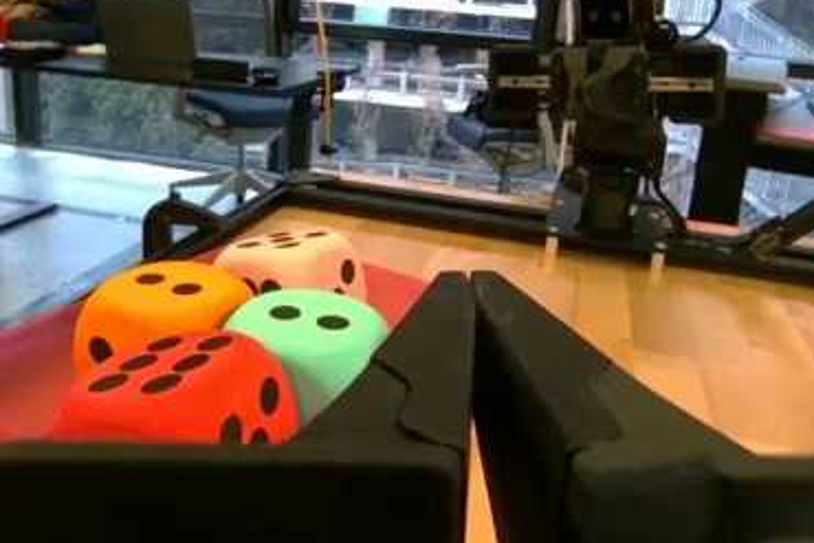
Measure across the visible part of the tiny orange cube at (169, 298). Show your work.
True size ≈ 8.3 cm
Edges: (75, 332), (235, 276)
Apparent size = √((235 - 75)² + (332 - 276)²) = 170 px
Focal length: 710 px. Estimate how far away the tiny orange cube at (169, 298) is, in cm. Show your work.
Distance = focal length × true size / apparent size = 710 × 8.3 / 170 = 34.7 cm
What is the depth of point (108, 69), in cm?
211.7
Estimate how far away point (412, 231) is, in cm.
72.6
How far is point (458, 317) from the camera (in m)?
0.09
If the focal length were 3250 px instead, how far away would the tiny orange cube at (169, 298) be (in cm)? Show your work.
Distance = focal length × true size / apparent size = 3250 × 8.3 / 170 = 158.7 cm
